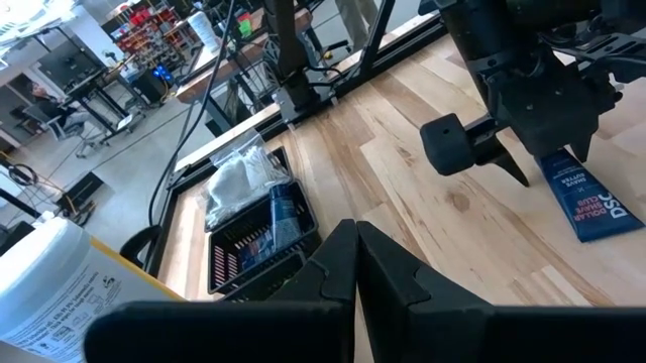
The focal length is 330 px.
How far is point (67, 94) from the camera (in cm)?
462.8
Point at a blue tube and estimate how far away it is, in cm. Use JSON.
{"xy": [600, 217], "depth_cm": 27.8}
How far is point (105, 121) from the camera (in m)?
4.95
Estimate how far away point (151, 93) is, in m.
5.08
